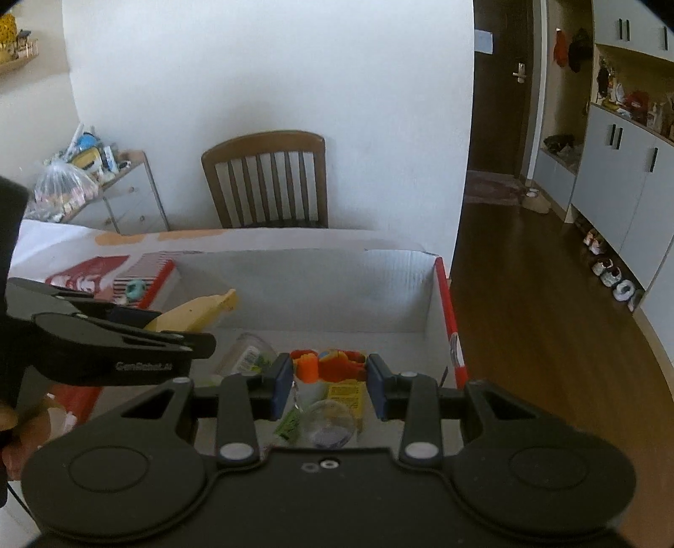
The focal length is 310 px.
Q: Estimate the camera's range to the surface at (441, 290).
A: Somewhere near 25 centimetres.
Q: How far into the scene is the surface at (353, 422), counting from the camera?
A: I'd say 24 centimetres.
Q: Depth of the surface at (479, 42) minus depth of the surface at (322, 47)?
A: Around 92 centimetres deeper.
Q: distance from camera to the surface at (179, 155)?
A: The camera is 108 centimetres from the surface at (179, 155).
